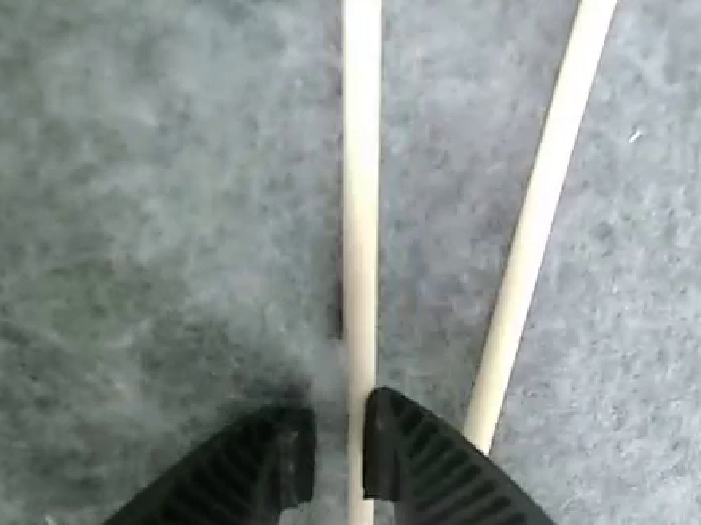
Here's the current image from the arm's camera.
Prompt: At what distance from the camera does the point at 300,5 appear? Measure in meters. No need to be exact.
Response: Roughly 0.12 m.

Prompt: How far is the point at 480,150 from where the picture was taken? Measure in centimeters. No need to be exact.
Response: Roughly 14 cm.

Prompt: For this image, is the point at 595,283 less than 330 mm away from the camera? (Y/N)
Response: Y.

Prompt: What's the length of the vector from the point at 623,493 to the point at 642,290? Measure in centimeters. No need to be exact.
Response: Roughly 5 cm.

